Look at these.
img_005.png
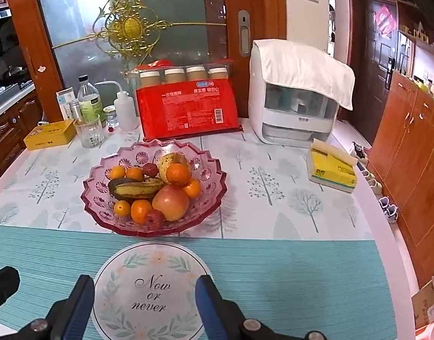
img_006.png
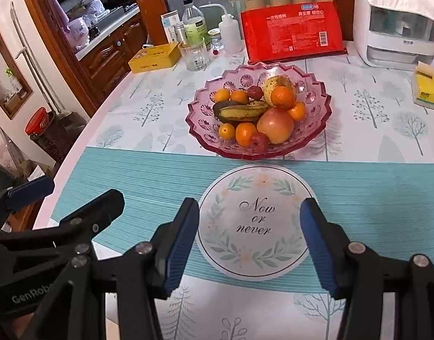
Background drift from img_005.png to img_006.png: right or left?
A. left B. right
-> B. right
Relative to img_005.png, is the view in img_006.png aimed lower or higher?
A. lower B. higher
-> A. lower
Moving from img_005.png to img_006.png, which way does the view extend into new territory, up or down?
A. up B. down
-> B. down
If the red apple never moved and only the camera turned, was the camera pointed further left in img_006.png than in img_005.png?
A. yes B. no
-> A. yes
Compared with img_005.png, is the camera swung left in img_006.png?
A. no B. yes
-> B. yes
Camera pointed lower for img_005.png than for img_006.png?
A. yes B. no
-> B. no
